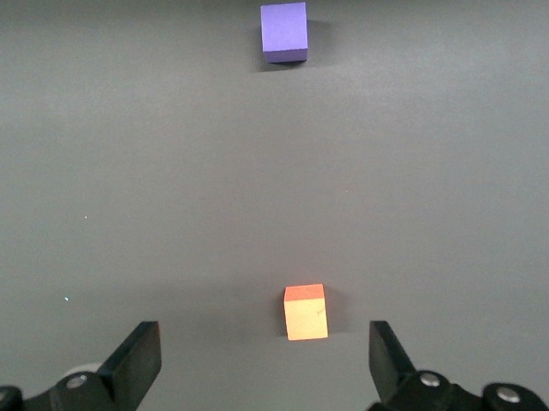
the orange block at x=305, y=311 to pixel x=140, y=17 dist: 0.515m
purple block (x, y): x=284, y=31
